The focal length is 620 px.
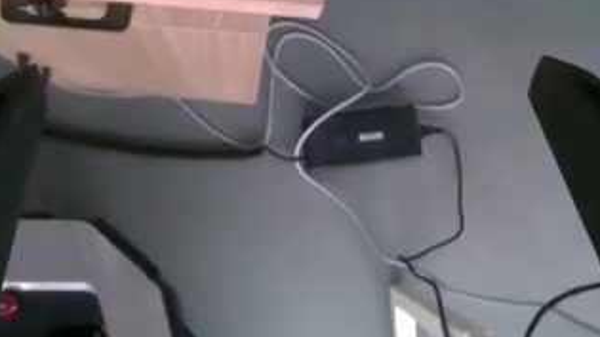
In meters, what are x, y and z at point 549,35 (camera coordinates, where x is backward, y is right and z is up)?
(-1.214, 0.470, 0.256)

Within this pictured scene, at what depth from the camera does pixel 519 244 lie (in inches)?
46.38

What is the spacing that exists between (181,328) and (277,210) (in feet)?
0.94

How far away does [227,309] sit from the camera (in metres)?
1.11

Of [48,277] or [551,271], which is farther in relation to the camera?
[551,271]

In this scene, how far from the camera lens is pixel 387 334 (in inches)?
44.94

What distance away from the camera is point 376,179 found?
1.15 m

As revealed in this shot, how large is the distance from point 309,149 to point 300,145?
2.0cm

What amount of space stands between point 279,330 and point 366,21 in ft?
1.92

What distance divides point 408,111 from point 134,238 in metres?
0.54

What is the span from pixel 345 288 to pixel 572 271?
0.41 metres

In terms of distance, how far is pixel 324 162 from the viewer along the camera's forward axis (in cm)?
110.9

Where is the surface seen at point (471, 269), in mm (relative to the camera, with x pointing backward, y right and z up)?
(-1161, 300, -176)

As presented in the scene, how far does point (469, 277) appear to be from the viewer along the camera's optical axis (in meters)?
1.16

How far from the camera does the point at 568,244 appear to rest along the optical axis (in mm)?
1191

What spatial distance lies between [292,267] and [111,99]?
443 mm

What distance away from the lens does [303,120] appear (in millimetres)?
1142

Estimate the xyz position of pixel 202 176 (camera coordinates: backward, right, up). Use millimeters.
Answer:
(-1113, -176, -12)

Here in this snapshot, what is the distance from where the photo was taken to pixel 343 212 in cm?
113.9
